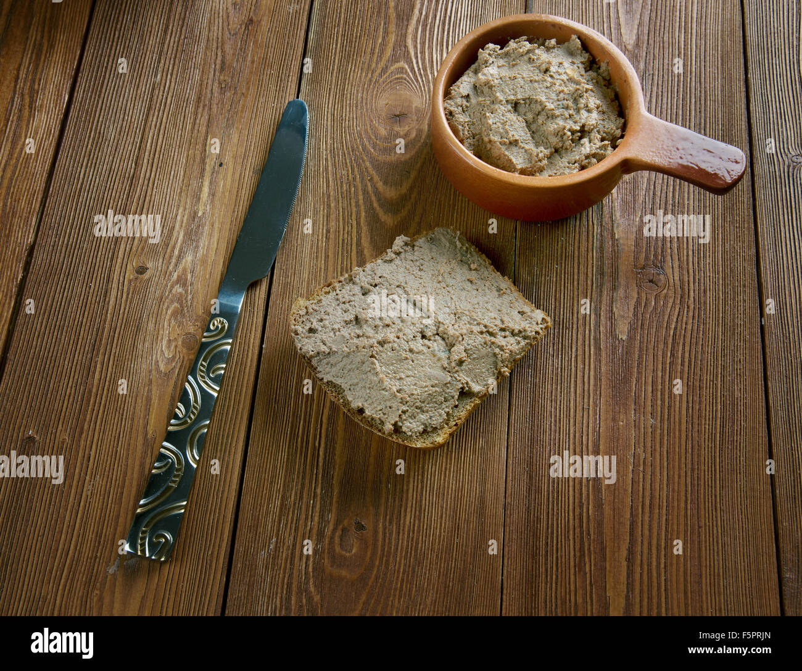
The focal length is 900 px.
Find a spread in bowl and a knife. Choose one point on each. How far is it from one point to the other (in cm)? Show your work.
Spread in bowl: pixel (537, 107), depth: about 40.0 cm
Knife: pixel (218, 340), depth: about 42.4 cm
Difference in the image plane: about 18.0 cm
Depth difference = 42.4 - 40.0 = 2.4 cm
Straight-line distance = sqrt(difference in the image plane^2 + depth difference^2) = sqrt(18.0^2 + 2.4^2) = 18.2 cm
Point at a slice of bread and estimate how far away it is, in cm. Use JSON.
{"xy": [417, 336], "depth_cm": 39.8}
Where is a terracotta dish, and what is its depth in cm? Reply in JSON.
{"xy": [598, 178], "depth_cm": 39.2}
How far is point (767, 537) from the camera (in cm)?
41.1
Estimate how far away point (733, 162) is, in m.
0.392
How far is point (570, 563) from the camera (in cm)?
41.1
